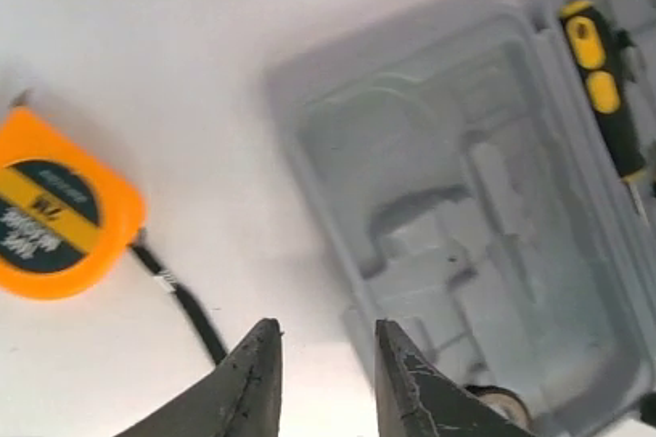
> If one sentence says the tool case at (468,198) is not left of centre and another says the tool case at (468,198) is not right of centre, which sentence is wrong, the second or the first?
The second
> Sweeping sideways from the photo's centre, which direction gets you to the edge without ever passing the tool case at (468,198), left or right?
Left
